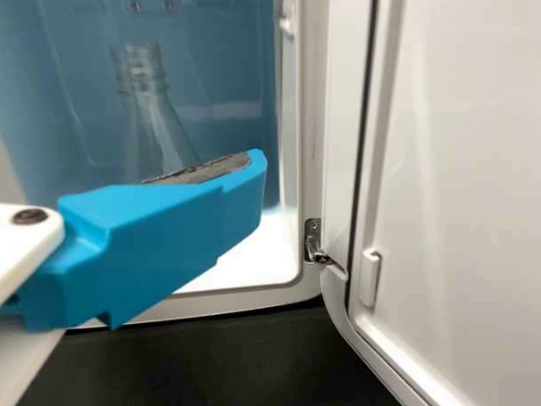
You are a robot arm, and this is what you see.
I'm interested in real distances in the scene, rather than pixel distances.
Determine the distance from point (467, 269) to point (435, 39).
Answer:
8.9 centimetres
Determine the distance from point (504, 313) to point (387, 306).
Answer:
6.9 centimetres
Determine the distance from point (106, 124) to point (373, 400).
Answer:
35.2 centimetres
Say the depth of point (106, 124).
Answer:
40.7 centimetres
How far from the camera would you say point (373, 400) is?
Answer:
22.6 centimetres
Is point (467, 269) more than 40 centimetres from where the picture was taken? Answer yes or no.
Answer:
no
